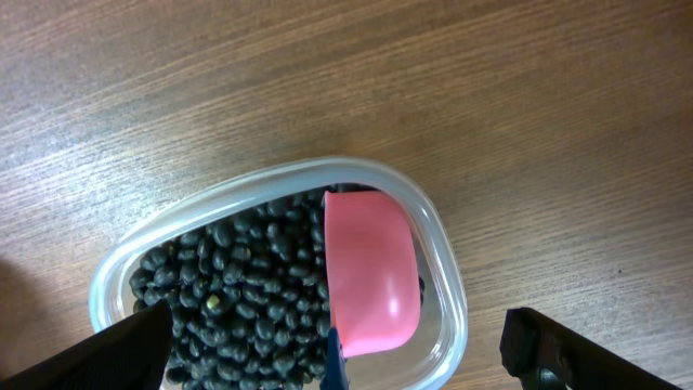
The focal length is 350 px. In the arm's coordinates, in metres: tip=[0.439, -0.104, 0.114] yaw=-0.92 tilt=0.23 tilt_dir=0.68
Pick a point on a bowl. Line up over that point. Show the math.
Bowl: at (417, 366)
Spot straight below the gripper: (344, 254)
Error right in the picture ~ 0.035 m
Error up in the picture ~ -0.057 m
Picture right, in the arm's axes = (cos(yaw), sin(yaw)) = (cos(-0.92), sin(-0.92)) = (0.606, -0.796)
Picture up, in the arm's axes = (-sin(yaw), cos(yaw)) = (0.796, 0.606)
Move = error right * picture right + error up * picture up = 0.035 * (0.606, -0.796) + (-0.057) * (0.796, 0.606) = (-0.024, -0.062) m
New position = tip + move = (0.439, -0.104) + (-0.024, -0.062) = (0.415, -0.166) m
Length of the move = sqrt((-0.024)**2 + (-0.062)**2) = 0.066 m
Lined up before moving (within 0.02 m)? 0.066 >= 0.02, so no
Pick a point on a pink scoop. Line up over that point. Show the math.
Pink scoop: at (369, 245)
Spot straight below the gripper: (344, 254)
Error right in the picture ~ 0.011 m
Error up in the picture ~ 0.003 m
Picture right, in the arm's axes = (cos(yaw), sin(yaw)) = (cos(-0.92), sin(-0.92)) = (0.606, -0.796)
Picture up, in the arm's axes = (-sin(yaw), cos(yaw)) = (0.796, 0.606)
Move = error right * picture right + error up * picture up = 0.011 * (0.606, -0.796) + 0.003 * (0.796, 0.606) = (0.009, -0.007) m
New position = tip + move = (0.439, -0.104) + (0.009, -0.007) = (0.448, -0.111) m
Length of the move = sqrt(0.009**2 + (-0.007)**2) = 0.011 m
Lined up before moving (within 0.02 m)? 0.011 < 0.02, so yes
